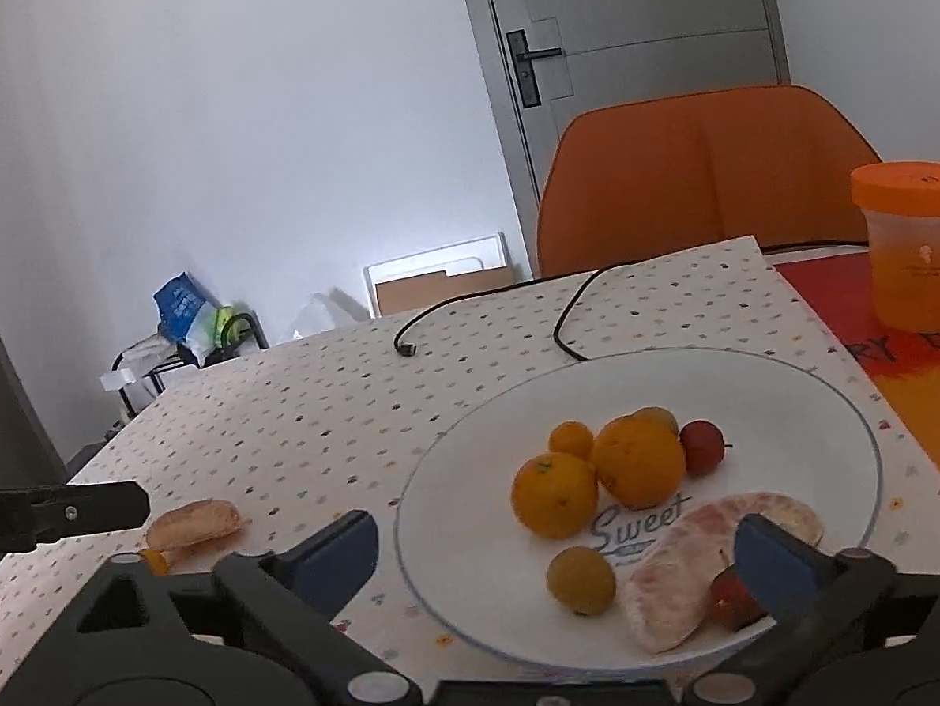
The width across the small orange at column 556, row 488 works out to 0.04 metres.
